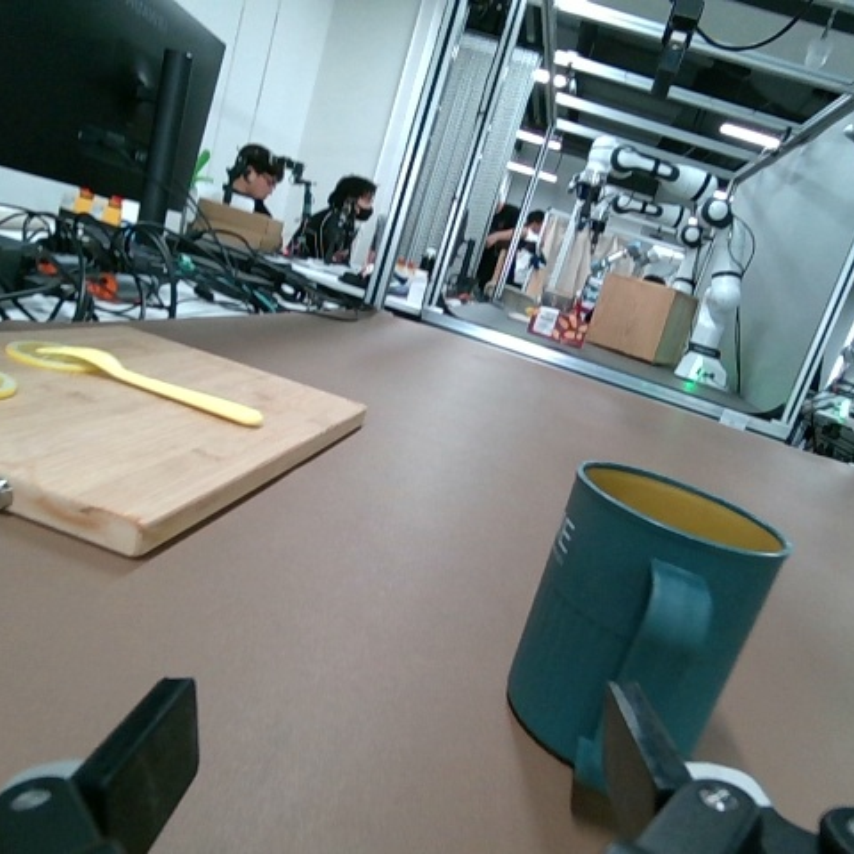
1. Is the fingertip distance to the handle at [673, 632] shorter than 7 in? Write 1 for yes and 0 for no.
1
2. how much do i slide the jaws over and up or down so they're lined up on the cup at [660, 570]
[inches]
3.1 in right / 0.6 in up
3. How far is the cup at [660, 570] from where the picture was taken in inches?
8.5 in
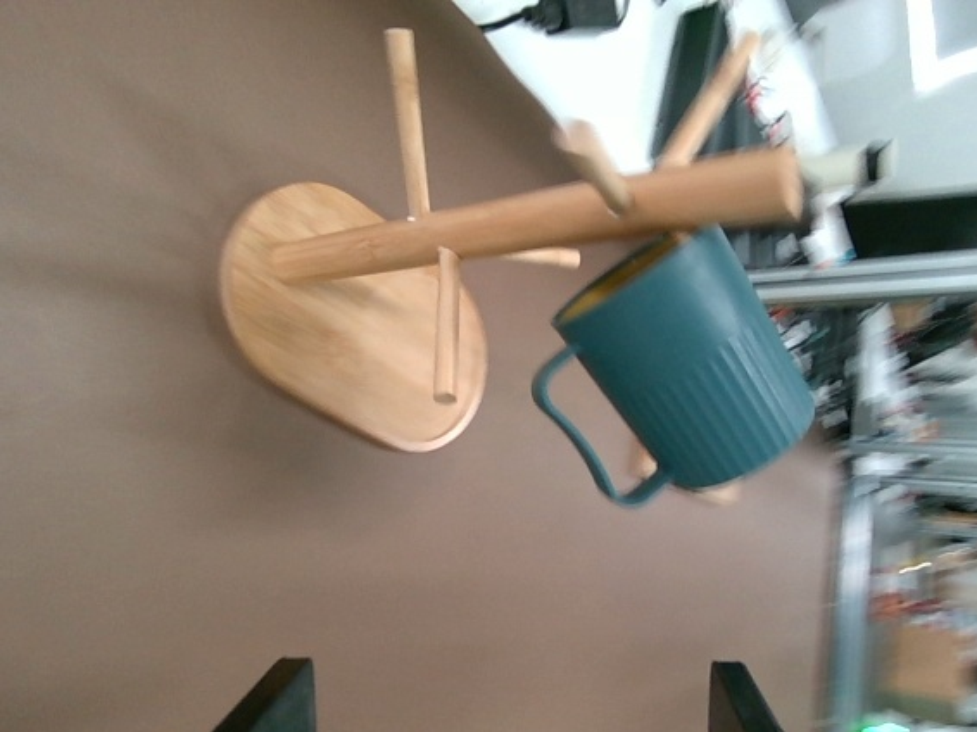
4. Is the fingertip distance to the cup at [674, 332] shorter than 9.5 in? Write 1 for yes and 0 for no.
1
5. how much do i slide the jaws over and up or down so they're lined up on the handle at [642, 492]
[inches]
1.9 in right / 0.7 in up
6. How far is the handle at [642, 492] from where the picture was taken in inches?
11.7 in
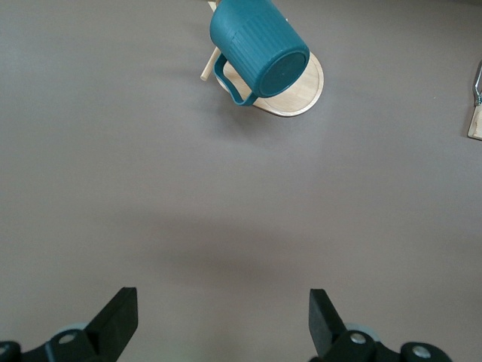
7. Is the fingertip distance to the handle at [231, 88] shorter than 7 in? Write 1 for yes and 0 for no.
0
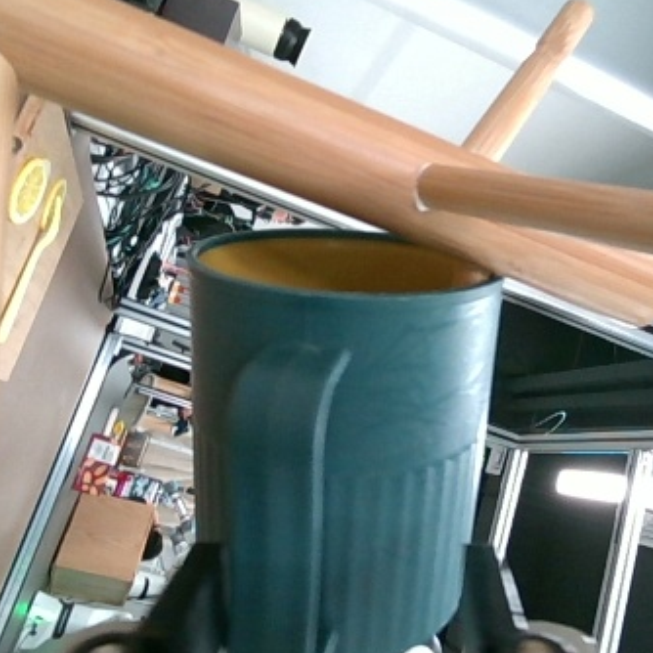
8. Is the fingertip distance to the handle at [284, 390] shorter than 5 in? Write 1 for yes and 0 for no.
1
